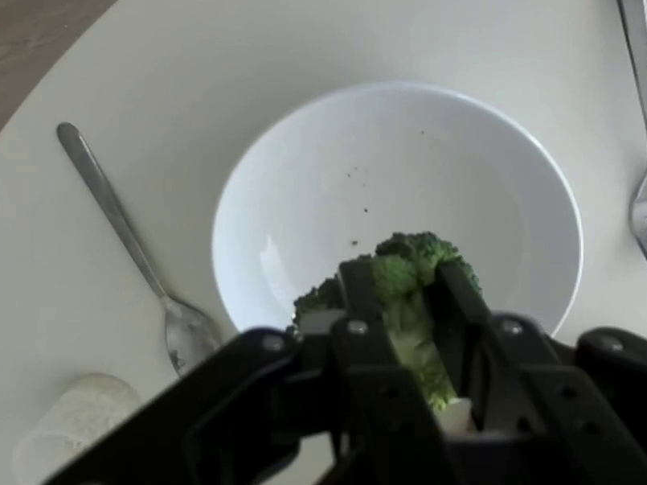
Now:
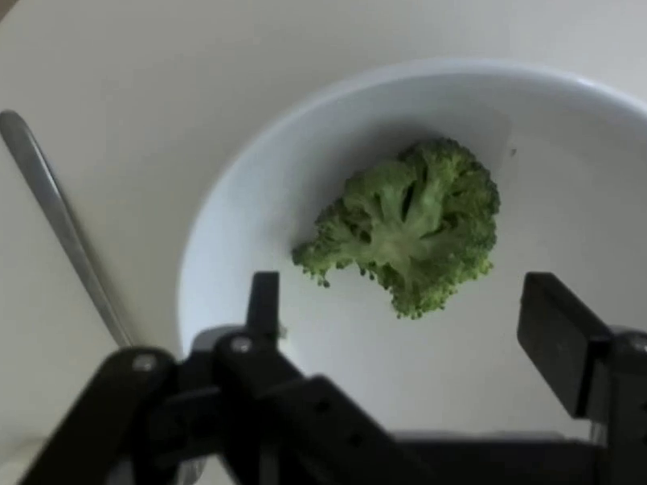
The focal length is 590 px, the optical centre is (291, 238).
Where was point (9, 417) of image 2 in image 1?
[63, 359]
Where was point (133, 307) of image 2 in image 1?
[163, 262]
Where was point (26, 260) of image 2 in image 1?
[78, 233]
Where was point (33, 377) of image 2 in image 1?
[83, 324]
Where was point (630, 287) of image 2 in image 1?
[502, 216]
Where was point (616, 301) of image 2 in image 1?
[495, 226]
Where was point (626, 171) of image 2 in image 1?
[488, 142]
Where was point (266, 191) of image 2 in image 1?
[265, 168]
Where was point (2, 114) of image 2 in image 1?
[60, 125]
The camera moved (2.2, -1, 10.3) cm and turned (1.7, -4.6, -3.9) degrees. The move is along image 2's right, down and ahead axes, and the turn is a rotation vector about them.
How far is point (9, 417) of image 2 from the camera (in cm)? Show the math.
Same point in image 1: (63, 359)
Lens distortion: small
Without the rotation = (63, 359) rotated by (-1.7, 4.6, 3.9) degrees = (107, 360)
Shift in x = 107 - 9 = 98 px
Pixels from centre = 107 - 291 = -184 px
Depth = (focal length * move right - pixels from centre * move ahead) / shift = (590 * 2.2 - (-184) * 10.3) / 98 = (1298 - (-1895.2)) / 98 = 3193.2 / 98 = 32.6 cm
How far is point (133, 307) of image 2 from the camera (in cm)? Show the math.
Same point in image 1: (163, 262)
Lens distortion: small
Without the rotation = (163, 262) rotated by (-1.7, 4.6, 3.9) degrees = (210, 272)
Shift in x = 210 - 133 = 77 px
Pixels from centre = 210 - 291 = -81 px
Depth = (focal length * move right - pixels from centre * move ahead) / shift = (590 * 2.2 - (-81) * 10.3) / 77 = (1298 - (-834.3)) / 77 = 2132.3 / 77 = 27.7 cm
